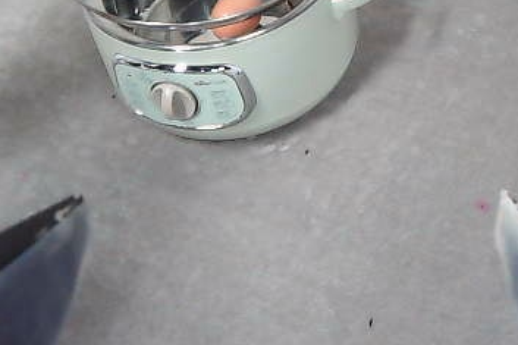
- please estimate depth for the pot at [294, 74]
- Approximately 54.2 cm
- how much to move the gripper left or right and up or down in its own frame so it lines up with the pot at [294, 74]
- 0.8 cm left / 11.5 cm down
